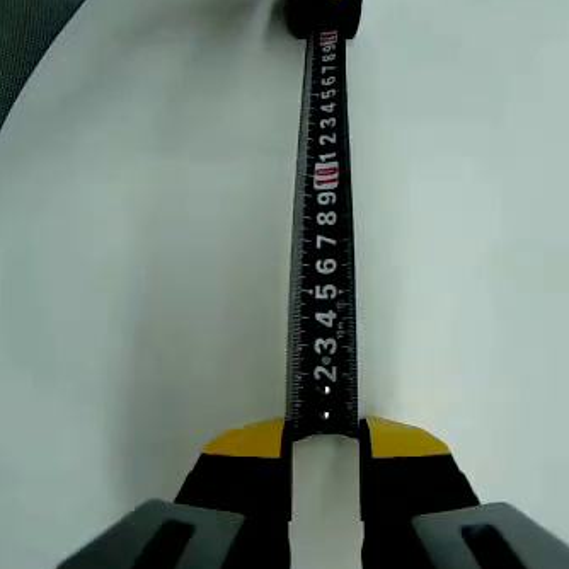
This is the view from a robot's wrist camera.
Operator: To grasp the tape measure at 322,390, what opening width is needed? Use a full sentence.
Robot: The width across the tape measure at 322,390 works out to 2.3 centimetres.
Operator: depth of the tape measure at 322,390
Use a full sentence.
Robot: The camera sees the tape measure at 322,390 at a depth of 11.3 centimetres.
